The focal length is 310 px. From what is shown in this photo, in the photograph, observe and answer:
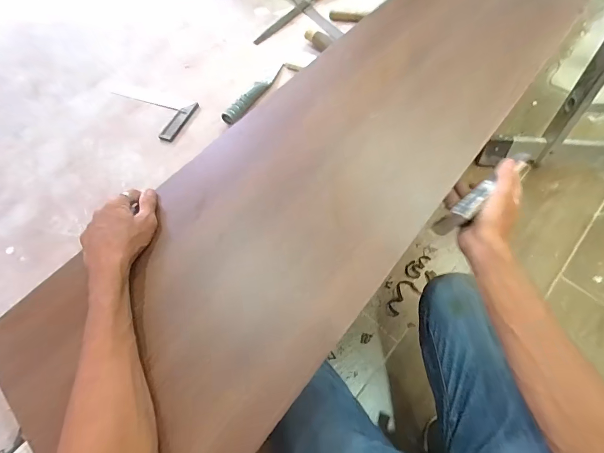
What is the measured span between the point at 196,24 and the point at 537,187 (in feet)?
3.366

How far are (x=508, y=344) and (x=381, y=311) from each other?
43.7 cm

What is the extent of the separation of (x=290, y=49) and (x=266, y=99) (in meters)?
0.188

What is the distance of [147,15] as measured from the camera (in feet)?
2.437

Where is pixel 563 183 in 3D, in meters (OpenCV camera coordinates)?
(0.771, -0.126, 0.911)

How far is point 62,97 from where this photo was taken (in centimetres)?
67.0

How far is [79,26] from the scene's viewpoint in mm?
750

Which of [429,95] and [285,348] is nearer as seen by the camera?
[285,348]

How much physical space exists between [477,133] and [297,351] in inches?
15.50

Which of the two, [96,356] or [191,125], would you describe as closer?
[96,356]

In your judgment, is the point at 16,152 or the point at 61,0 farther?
the point at 61,0

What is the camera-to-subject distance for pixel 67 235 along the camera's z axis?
1.708ft

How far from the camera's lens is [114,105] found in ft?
2.032

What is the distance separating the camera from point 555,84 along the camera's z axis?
1.116m

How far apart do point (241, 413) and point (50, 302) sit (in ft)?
0.948

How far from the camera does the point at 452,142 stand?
445mm

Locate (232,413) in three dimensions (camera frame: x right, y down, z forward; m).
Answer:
(-0.069, 0.187, 0.308)

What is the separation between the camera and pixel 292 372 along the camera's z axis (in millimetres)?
328

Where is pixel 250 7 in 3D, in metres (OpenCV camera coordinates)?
(-0.126, -0.531, 0.750)

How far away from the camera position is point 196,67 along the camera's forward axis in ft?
2.142

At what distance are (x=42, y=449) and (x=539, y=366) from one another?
522 mm

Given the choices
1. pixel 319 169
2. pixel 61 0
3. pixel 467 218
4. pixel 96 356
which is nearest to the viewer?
pixel 96 356

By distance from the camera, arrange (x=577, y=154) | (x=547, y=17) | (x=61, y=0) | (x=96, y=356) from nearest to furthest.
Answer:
(x=96, y=356)
(x=547, y=17)
(x=61, y=0)
(x=577, y=154)
